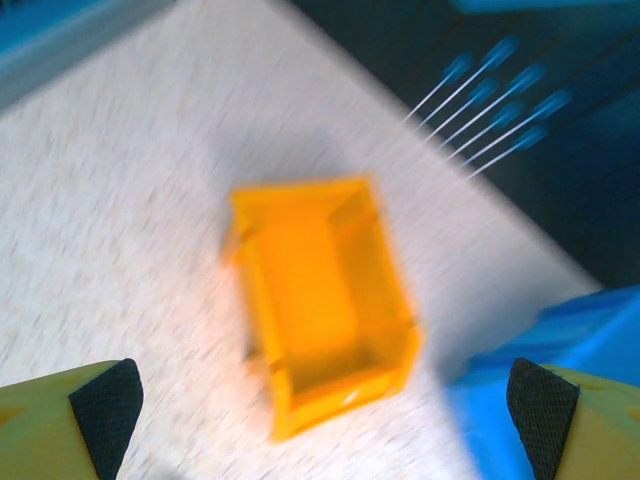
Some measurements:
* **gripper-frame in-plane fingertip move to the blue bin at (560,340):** right 8.4 in, down 6.6 in
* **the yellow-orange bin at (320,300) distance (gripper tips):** 10.3 in
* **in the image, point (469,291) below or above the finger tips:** above
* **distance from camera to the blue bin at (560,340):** 13.8 in
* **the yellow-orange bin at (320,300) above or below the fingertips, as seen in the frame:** above
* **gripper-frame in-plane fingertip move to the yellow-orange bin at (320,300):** left 0.2 in, down 5.4 in
